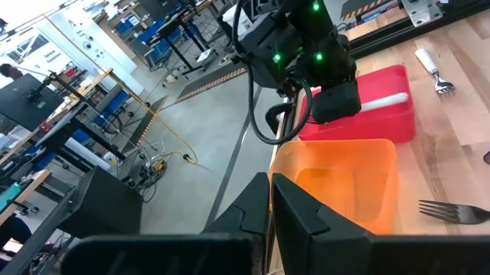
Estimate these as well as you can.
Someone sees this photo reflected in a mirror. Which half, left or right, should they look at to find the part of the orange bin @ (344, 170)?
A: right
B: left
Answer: B
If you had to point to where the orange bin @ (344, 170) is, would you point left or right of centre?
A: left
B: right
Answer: B
